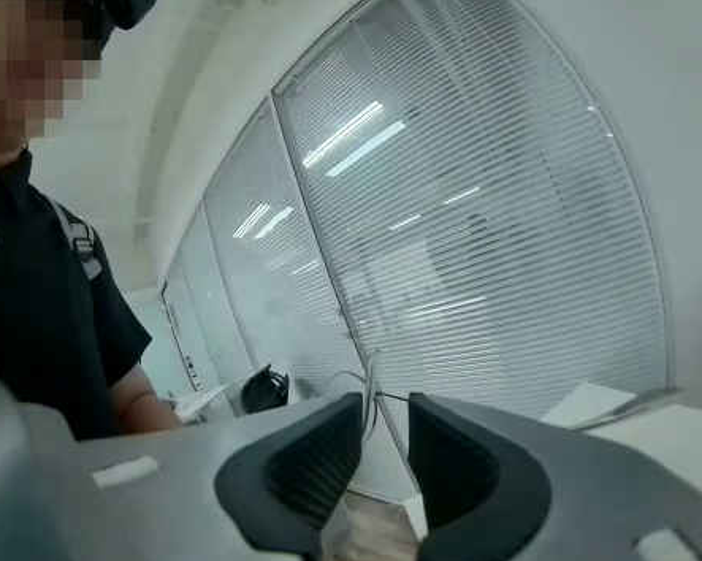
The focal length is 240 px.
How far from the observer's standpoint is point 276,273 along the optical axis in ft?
4.29

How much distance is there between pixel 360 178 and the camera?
85.9cm

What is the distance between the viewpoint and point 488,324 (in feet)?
2.19

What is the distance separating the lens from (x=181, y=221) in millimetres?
2081

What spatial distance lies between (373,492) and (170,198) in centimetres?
300.5

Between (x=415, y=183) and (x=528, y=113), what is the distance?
408mm

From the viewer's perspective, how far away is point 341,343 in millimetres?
1095

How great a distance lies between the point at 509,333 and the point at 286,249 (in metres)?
1.06

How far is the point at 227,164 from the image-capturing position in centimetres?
148.5

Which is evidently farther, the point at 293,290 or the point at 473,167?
the point at 293,290

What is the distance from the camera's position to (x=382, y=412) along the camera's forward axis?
1029 mm

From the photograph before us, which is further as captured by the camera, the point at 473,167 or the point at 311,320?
the point at 311,320

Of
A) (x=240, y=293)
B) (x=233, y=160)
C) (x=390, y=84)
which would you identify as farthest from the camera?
(x=240, y=293)

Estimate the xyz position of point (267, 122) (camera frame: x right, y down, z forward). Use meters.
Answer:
(-0.484, -0.856, 1.154)

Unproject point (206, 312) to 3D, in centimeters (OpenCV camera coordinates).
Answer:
(-139.3, 31.7, 217.5)

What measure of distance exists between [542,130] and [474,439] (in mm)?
782

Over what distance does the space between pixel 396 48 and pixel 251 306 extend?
160.8 cm

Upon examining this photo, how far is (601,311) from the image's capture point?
45.0 cm

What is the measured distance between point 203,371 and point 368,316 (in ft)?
9.24

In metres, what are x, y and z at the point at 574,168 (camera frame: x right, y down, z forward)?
(0.587, -0.299, 0.435)

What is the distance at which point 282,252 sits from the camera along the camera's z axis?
1.24m

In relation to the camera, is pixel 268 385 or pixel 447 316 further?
pixel 268 385

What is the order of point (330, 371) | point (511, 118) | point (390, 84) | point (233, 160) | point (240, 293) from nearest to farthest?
point (511, 118) < point (390, 84) < point (330, 371) < point (233, 160) < point (240, 293)
